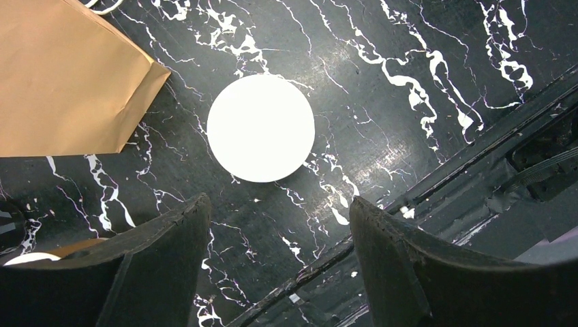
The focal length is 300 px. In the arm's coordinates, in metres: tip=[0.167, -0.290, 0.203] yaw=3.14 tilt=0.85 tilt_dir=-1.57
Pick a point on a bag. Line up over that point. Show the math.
Bag: at (83, 81)
Going straight down, the gripper lands at: (281, 177)
Offset right in the image ≈ -0.149 m
Offset up in the image ≈ 0.080 m
Image right, in the arm's axes = (cos(yaw), sin(yaw)) = (cos(3.14), sin(3.14)) = (-1.000, 0.002)
Image up, in the arm's axes = (-sin(yaw), cos(yaw)) = (-0.002, -1.000)
Move = offset right · image right + offset up · image up = -0.149 · (-1.000, 0.002) + 0.080 · (-0.002, -1.000) = (0.149, -0.080) m
Goal = tip + move = (0.167, -0.290) + (0.149, -0.080) = (0.316, -0.370) m
Length of the move = √(0.149² + (-0.080)²) = 0.169 m
Lined up to begin with (within 0.02 m)? 0.169 ≥ 0.02, so no
